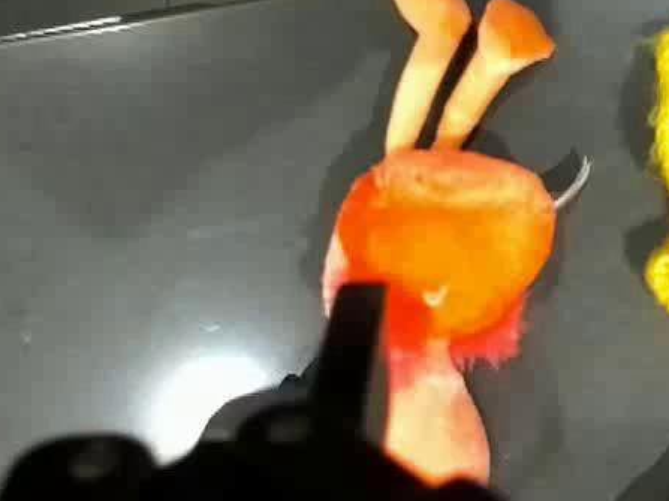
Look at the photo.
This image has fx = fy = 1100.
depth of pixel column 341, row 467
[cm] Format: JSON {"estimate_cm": 11.0}
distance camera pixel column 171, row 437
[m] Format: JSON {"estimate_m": 0.538}
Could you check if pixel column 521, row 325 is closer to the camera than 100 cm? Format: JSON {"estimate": true}
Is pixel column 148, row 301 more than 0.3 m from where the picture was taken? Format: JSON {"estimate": true}
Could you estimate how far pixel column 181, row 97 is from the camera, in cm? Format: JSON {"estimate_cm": 51.4}
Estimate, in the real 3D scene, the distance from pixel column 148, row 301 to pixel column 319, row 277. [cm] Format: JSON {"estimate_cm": 8.6}
